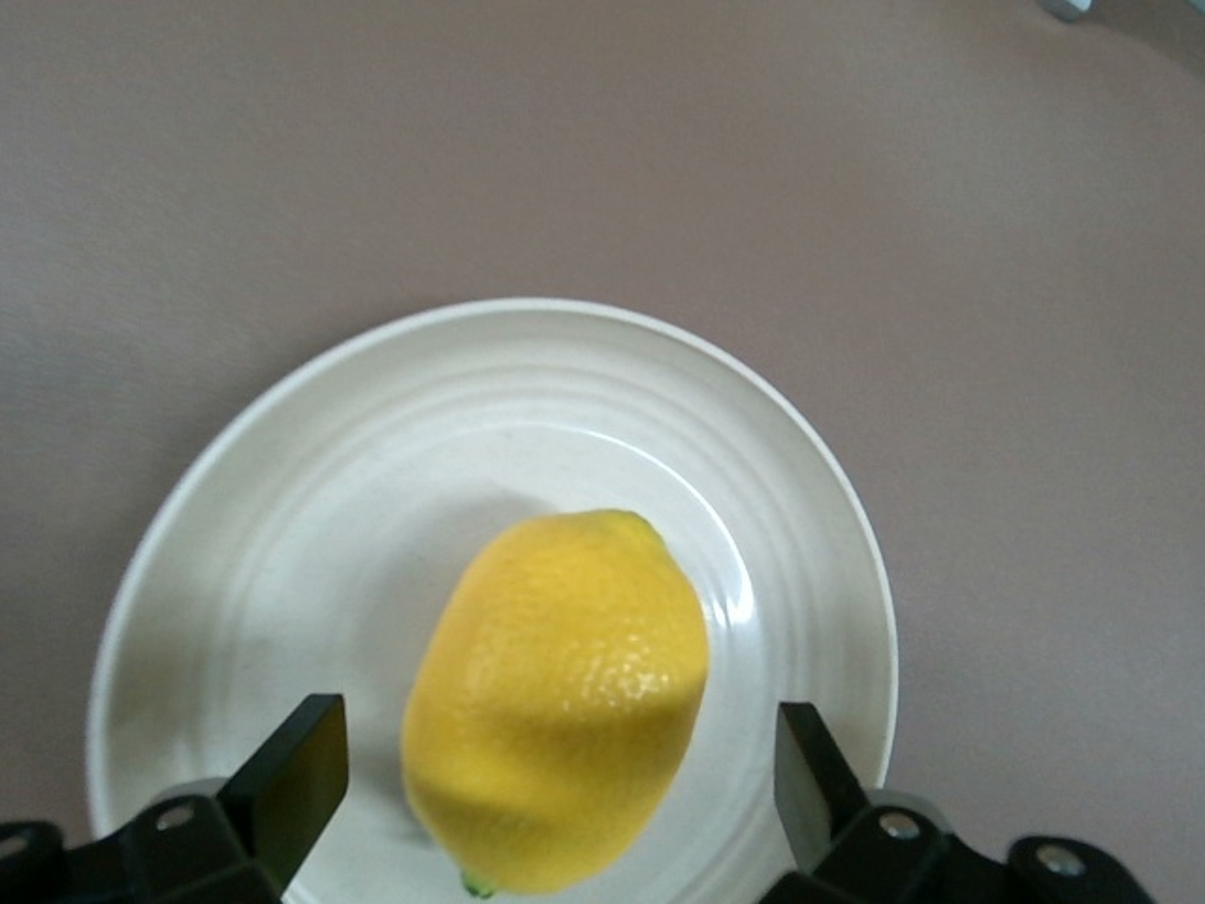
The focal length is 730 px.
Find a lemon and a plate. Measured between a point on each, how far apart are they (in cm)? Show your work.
Lemon: at (558, 692), depth ≈ 13.7 cm
Plate: at (294, 573), depth ≈ 17.5 cm
Gap in the image plane ≈ 6.8 cm
Depth gap = 17.5 − 13.7 = 3.8 cm
Total distance = √(gap in the image plane² + depth gap²) = √(6.8² + 3.8²) = 7.8 cm
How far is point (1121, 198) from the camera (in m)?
0.276
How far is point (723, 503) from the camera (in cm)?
21.0
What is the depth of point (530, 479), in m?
0.195
